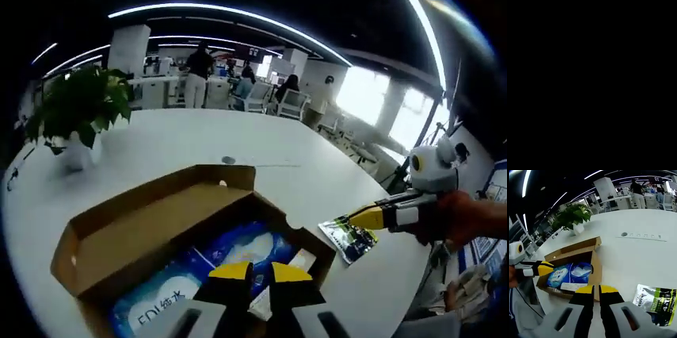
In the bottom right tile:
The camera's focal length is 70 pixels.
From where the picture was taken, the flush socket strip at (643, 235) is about 31.4 centimeters away.
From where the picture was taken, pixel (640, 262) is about 22.9 centimeters away.
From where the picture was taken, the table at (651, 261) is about 20.7 centimeters away.
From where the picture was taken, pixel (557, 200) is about 407.2 centimeters away.
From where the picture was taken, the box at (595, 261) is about 23.2 centimeters away.
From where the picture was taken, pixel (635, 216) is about 49.9 centimeters away.
